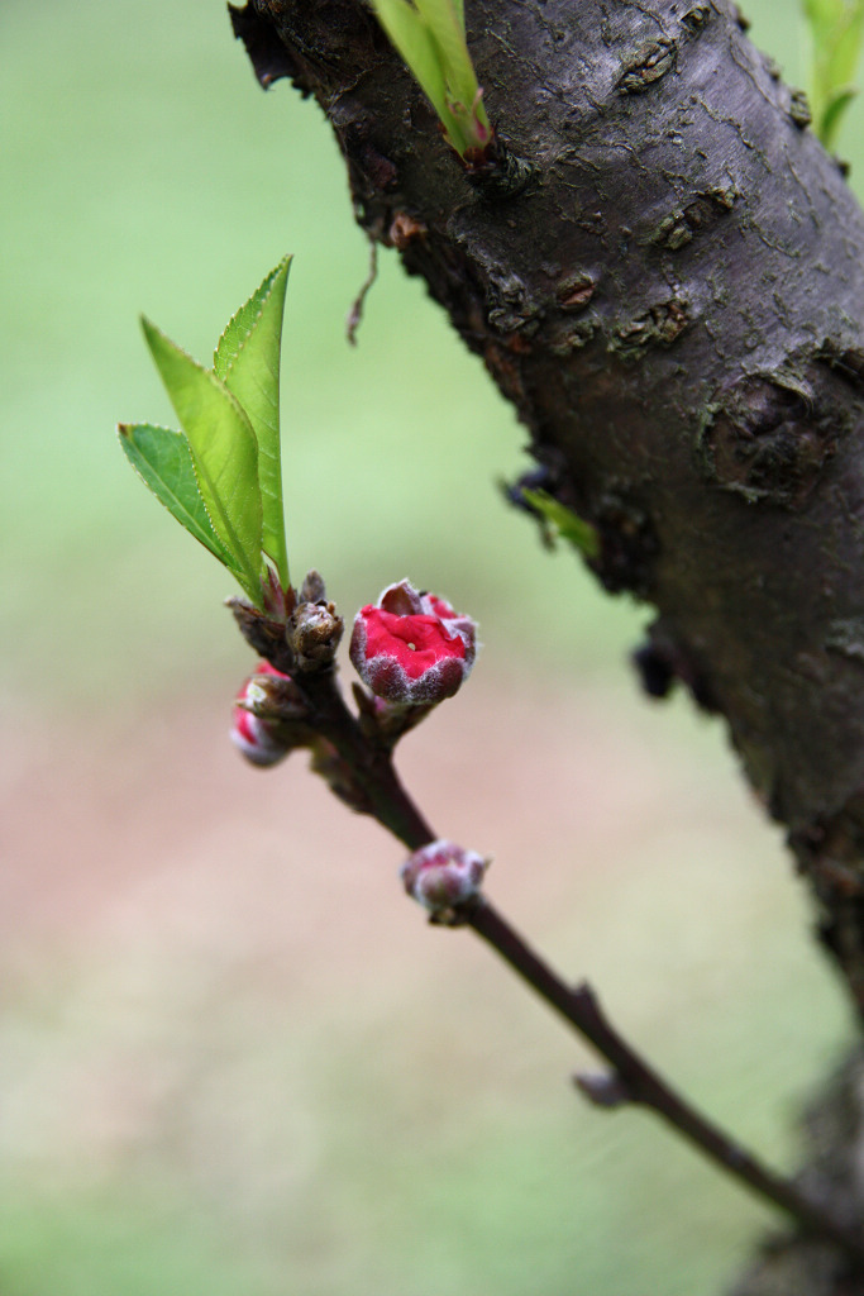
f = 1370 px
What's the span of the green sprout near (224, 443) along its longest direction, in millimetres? 28 millimetres
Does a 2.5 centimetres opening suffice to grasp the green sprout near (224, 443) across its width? yes
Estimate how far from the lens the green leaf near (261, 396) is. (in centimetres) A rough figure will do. 11 centimetres
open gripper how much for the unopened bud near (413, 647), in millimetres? 11 millimetres
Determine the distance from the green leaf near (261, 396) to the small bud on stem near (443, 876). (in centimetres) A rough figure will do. 5 centimetres
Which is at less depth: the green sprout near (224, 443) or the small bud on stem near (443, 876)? the green sprout
